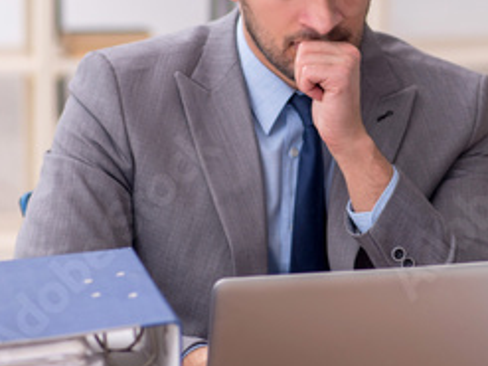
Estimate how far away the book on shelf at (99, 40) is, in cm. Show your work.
Endpoints: (60, 42), (149, 36)
Real size ≈ 26.4 cm
Size in pixels = √((149 - 60)² + (42 - 36)²) = 89 px
Focal length ≈ 1370 px
Distance from the camera = focal length · real size / size in pixels = 1370 · 26.4 / 89 = 406.4 cm
